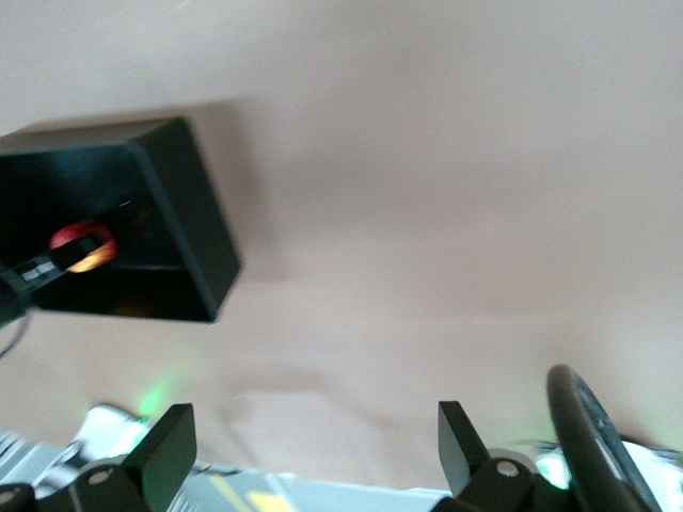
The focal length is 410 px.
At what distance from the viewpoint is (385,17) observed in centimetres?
36.5

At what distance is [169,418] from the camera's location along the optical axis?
0.135m

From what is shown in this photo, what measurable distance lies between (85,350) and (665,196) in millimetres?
1004

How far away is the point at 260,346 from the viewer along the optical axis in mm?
705

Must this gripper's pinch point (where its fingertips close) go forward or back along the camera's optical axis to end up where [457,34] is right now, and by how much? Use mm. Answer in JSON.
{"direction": "forward", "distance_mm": 195}

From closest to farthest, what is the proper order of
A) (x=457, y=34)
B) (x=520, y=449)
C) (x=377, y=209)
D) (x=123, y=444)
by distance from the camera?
(x=457, y=34)
(x=377, y=209)
(x=520, y=449)
(x=123, y=444)

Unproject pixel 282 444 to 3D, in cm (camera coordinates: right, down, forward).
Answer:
(-13.5, 40.6, 89.5)

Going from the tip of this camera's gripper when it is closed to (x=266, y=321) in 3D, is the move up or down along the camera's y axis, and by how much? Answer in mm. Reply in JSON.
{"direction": "down", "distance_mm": 43}

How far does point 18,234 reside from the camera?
22.07 inches

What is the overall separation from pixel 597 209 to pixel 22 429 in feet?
5.322

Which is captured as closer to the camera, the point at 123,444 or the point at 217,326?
the point at 217,326

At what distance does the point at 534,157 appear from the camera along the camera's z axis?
404 millimetres

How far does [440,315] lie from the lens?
1.838ft

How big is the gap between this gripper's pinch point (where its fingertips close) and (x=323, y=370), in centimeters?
55.1

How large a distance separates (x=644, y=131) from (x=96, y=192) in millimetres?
639

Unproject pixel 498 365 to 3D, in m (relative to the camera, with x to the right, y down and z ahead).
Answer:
(0.221, 0.154, 0.588)

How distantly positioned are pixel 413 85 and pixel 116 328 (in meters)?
0.697

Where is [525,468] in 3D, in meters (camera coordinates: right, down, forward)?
(0.046, 0.053, 0.103)

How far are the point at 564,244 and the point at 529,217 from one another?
0.052m

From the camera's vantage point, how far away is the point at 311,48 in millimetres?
397

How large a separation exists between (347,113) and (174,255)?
33.9 centimetres

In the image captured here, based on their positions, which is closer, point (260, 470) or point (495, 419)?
point (495, 419)

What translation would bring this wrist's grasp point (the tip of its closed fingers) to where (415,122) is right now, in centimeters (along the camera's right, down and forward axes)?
(8.3, -19.6, 25.0)

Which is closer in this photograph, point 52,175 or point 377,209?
point 377,209

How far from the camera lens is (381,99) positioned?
16.13 inches

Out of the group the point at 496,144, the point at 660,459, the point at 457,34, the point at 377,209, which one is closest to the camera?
the point at 457,34

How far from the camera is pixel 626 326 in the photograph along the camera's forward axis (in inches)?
19.45
